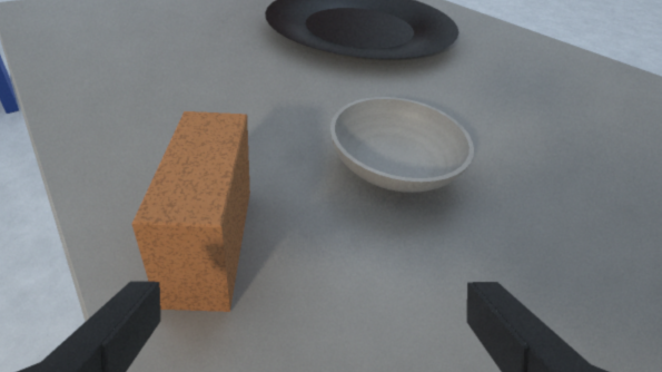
does the gripper need to shift right to line up with the bowl @ column 401, row 144
Format: JSON
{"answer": true}
Estimate the camera's range to the box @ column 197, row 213. Give it in millimeters. Format: JSON
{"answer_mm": 161}
In this image, is the spot at pixel column 333, row 188 less than 60 millimetres from the tips of the fingers? Format: JSON
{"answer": false}
sideways move needed to align with the box (millimeters)? Format: JSON Positive means left.
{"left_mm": 46}
is the gripper right of the plate @ column 362, row 23
Format: JSON
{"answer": false}
fingers to the spot at pixel column 590, row 248 how far
Give it in millimeters. Format: JSON
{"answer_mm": 199}
For the gripper to line up with the bowl @ column 401, row 144, what vertical move in the gripper's own frame is needed (millimeters)? Format: JSON Positive means down.
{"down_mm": -30}
